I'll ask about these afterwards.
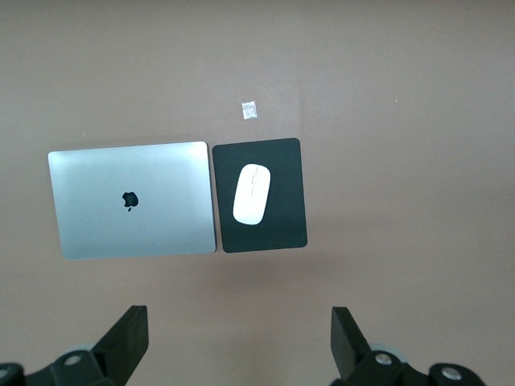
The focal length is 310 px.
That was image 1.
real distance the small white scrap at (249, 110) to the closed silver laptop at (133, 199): 28 cm
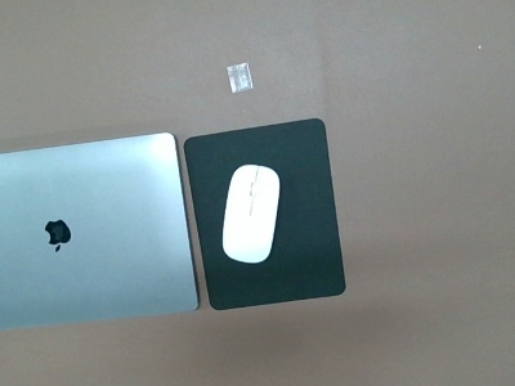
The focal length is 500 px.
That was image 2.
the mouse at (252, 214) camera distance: 57 cm
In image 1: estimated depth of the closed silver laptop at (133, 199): 59 cm
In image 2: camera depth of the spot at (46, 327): 61 cm
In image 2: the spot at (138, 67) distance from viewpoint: 57 cm
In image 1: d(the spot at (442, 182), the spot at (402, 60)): 23 cm
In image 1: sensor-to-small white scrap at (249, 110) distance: 57 cm
